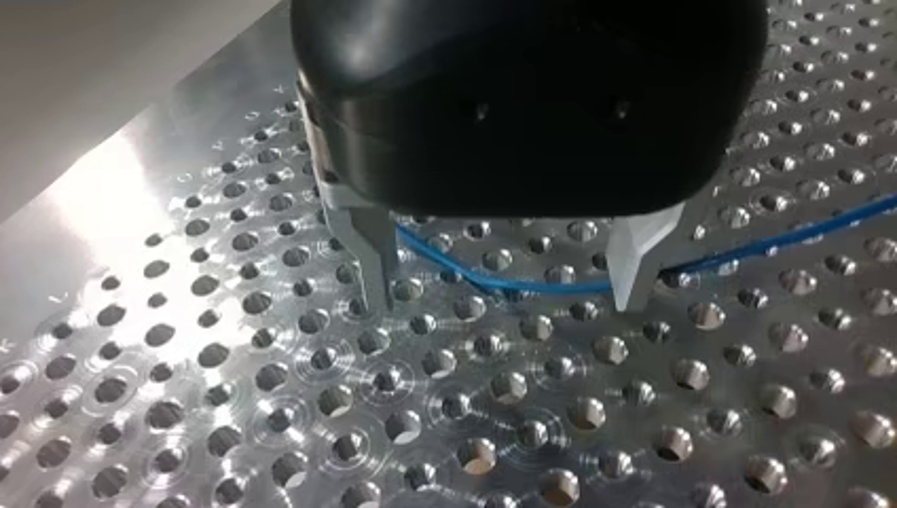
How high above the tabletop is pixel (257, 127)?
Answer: 0 millimetres.
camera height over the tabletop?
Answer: 141 millimetres.
